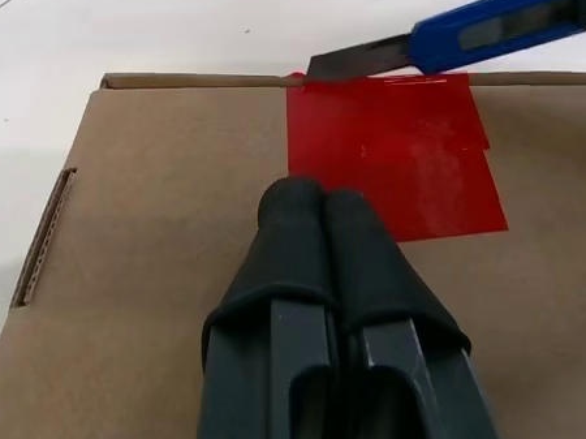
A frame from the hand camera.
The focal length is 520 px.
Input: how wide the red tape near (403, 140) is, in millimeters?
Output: 47
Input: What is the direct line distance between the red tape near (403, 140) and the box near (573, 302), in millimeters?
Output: 52
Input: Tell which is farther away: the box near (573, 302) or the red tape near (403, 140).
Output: red tape
